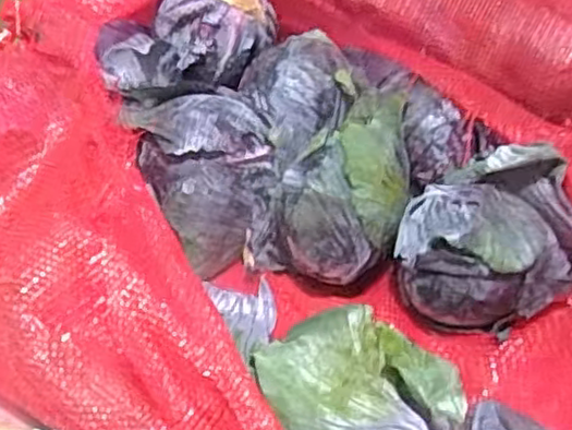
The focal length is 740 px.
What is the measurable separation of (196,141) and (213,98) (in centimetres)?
6.9

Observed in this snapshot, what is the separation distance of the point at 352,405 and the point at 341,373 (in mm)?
28

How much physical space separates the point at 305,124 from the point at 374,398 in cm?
30.3

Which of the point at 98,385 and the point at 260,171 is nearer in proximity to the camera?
the point at 98,385

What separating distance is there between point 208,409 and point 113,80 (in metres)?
0.39

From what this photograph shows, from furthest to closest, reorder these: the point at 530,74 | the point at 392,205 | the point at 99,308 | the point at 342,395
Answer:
1. the point at 530,74
2. the point at 392,205
3. the point at 342,395
4. the point at 99,308

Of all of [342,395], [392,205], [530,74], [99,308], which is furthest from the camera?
[530,74]

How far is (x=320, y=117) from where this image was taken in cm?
75.7

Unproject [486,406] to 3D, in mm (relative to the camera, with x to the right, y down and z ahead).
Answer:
(159, 152, 592)

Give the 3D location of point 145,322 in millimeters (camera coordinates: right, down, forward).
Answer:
(-100, 76, 521)

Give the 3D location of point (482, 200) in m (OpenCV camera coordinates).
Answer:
(0.162, -0.012, 0.615)

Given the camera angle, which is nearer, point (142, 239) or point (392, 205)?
point (142, 239)

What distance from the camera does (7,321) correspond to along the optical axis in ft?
1.81

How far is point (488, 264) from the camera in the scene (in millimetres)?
598

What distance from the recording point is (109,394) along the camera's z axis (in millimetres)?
527

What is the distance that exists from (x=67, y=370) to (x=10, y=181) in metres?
0.21

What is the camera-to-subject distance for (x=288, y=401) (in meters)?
0.57

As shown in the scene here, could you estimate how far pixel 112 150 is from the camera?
62.8 centimetres

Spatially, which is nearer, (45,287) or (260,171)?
(45,287)

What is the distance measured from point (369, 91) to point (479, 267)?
0.23m

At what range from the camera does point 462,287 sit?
24.22 inches

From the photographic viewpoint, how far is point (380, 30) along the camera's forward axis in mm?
801

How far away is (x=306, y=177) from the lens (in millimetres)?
633
